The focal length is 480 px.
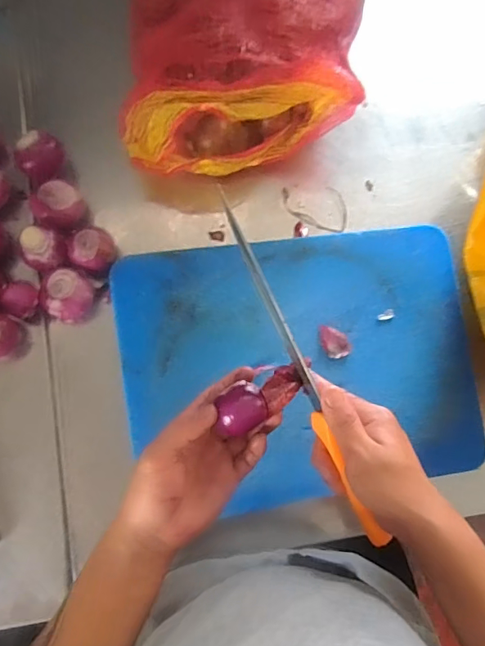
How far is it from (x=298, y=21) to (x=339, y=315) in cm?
30.2

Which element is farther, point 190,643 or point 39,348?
point 39,348

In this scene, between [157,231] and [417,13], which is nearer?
[157,231]

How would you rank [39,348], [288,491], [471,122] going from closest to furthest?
[288,491] < [39,348] < [471,122]

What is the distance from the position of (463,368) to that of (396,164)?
0.270 m

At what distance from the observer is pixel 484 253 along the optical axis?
0.434 meters

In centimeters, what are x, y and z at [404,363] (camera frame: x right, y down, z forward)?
(19.1, 4.9, 53.9)

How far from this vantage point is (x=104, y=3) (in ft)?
2.797

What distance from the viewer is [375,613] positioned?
12.25 inches

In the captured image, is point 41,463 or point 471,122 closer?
point 41,463

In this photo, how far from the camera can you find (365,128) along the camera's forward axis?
2.032 ft

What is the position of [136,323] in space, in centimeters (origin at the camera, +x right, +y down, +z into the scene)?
(-11.0, 0.5, 53.5)

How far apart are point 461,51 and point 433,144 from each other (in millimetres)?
141

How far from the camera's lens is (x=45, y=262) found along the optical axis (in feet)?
1.768

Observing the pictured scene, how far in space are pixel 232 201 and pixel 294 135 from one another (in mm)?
103

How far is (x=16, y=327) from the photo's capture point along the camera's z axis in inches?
21.54

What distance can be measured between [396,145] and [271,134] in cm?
16.5

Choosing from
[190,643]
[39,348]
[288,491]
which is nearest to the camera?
[190,643]

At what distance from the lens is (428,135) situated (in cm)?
62.4

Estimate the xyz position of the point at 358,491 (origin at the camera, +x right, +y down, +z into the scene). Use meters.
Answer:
(0.092, 0.132, 0.354)

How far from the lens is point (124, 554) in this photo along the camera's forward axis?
0.374 metres

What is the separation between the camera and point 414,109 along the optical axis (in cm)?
63.2

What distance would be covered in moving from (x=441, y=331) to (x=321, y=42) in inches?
13.22
